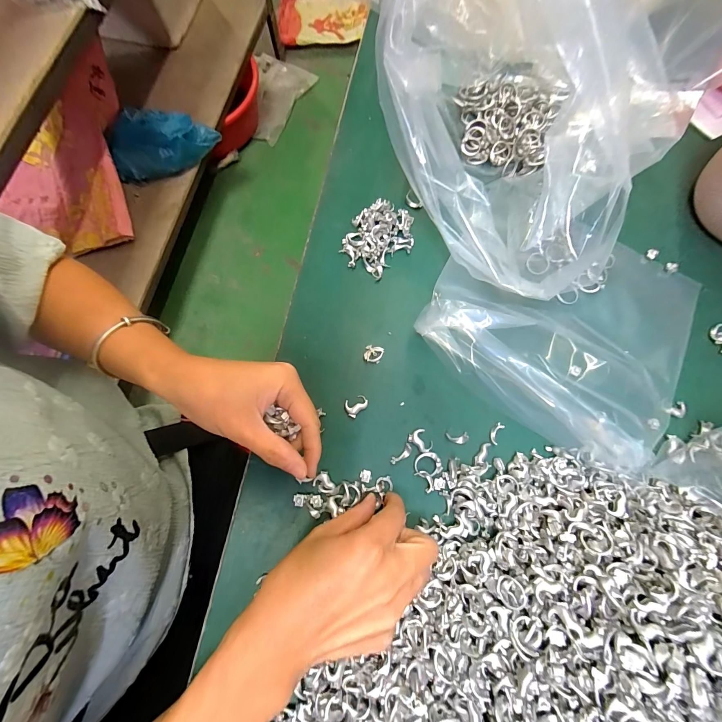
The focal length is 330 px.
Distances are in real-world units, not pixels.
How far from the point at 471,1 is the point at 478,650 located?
21.98 inches

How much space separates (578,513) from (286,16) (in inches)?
75.07

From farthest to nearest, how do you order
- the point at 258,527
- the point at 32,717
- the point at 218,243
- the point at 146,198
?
the point at 218,243 → the point at 146,198 → the point at 258,527 → the point at 32,717

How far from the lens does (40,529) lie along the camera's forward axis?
160 millimetres

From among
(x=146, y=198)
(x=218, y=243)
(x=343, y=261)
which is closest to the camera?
(x=343, y=261)

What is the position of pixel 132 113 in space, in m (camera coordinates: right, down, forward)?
(-0.578, -0.626, 0.830)

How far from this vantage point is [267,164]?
1.177m

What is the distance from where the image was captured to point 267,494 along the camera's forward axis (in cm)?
27.0

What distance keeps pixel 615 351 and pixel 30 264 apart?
1.607 ft

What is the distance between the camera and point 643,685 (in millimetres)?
182

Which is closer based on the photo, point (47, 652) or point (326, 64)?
point (47, 652)

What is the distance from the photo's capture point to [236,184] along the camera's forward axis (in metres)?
1.138

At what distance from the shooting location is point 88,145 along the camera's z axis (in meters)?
0.855

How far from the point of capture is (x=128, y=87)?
104.0cm

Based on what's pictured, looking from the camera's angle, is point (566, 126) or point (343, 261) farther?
point (343, 261)

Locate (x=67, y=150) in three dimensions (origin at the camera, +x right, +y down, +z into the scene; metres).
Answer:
(-0.786, -0.564, 0.878)

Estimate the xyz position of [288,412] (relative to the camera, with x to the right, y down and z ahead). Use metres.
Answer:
(-0.052, 0.037, 0.233)

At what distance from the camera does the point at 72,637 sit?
209mm

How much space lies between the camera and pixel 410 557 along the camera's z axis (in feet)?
0.679

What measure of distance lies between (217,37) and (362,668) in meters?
1.493

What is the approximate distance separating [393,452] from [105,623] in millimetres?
246

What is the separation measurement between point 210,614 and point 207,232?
1.133 metres

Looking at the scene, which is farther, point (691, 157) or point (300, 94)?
point (300, 94)
